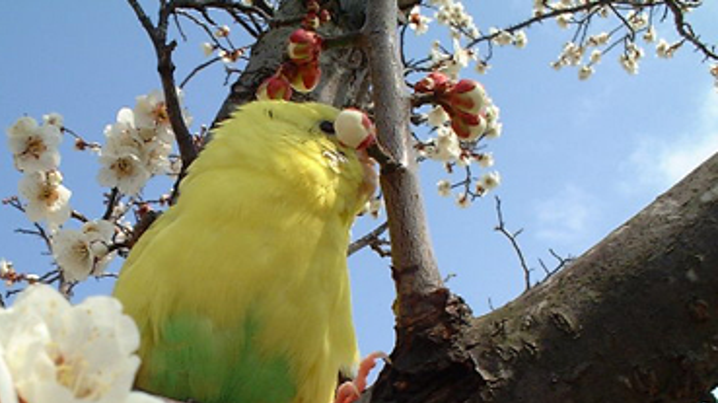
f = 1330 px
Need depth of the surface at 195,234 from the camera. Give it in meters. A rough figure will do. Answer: 0.32 meters
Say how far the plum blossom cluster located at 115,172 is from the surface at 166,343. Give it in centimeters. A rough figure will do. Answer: 20 centimeters
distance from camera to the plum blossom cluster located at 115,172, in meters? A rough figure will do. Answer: 0.50 meters
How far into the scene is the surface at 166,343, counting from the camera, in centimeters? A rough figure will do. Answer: 31 centimeters
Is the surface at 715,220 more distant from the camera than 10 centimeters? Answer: yes
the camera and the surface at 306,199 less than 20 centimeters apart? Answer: no
